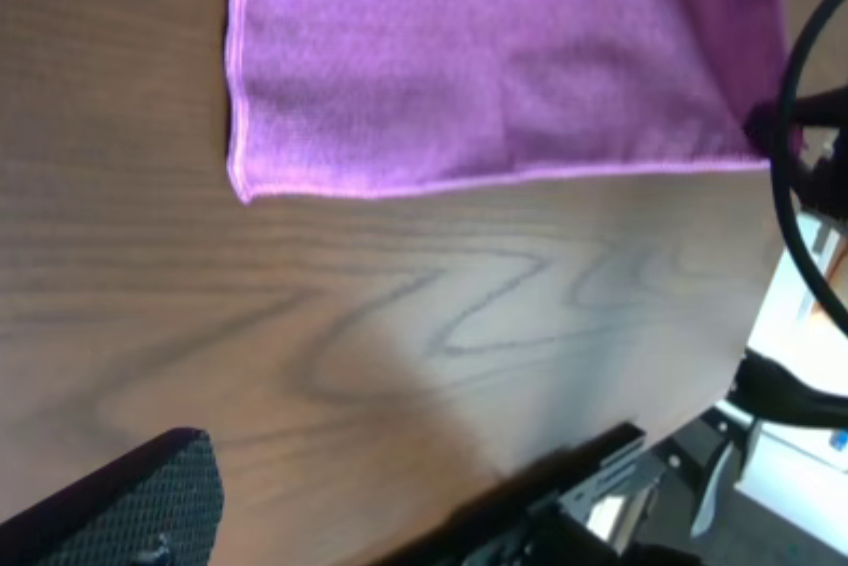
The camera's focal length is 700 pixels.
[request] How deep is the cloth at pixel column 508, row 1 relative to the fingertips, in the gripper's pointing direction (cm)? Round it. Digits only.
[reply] 29
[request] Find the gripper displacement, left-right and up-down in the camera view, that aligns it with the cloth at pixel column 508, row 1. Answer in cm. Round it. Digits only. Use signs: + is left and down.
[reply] (1, -1)
